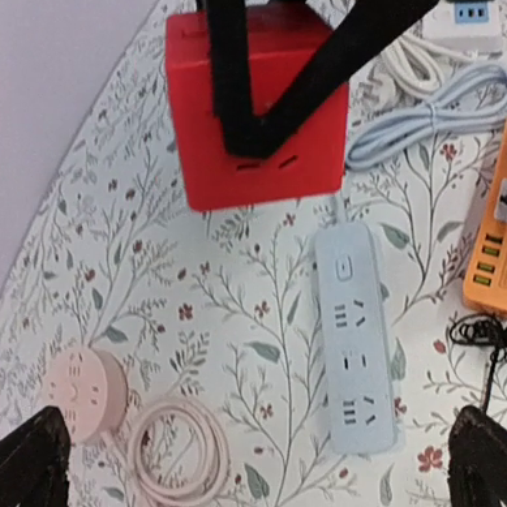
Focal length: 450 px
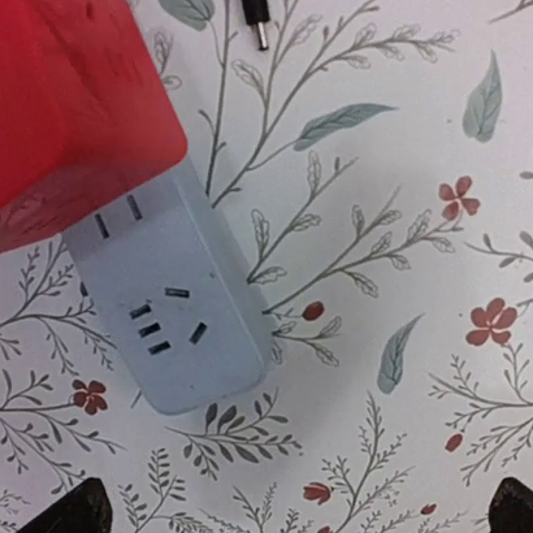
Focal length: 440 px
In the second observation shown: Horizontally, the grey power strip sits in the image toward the left.
